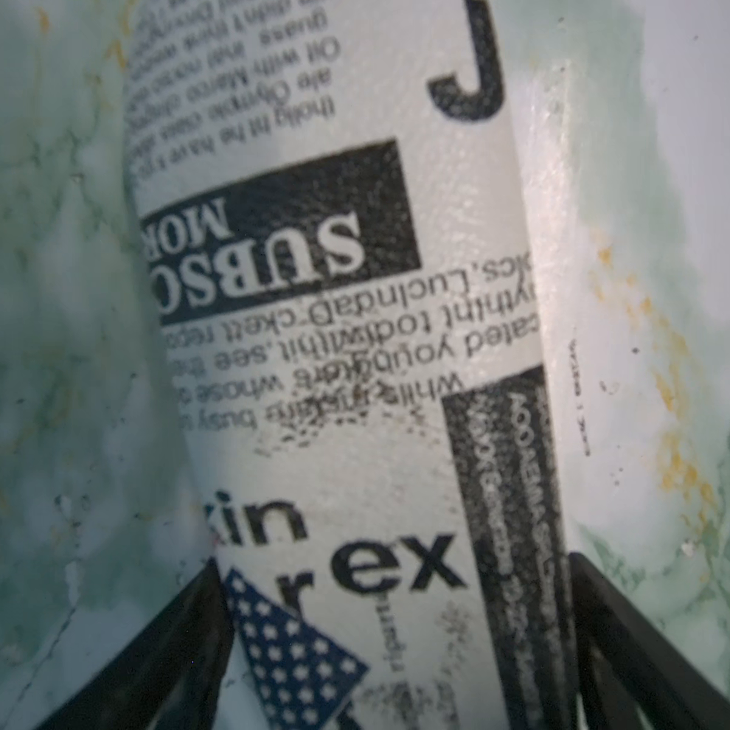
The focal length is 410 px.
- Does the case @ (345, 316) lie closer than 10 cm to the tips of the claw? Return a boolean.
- True
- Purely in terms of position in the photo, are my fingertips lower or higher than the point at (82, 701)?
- Higher
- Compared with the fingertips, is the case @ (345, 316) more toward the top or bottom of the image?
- Top
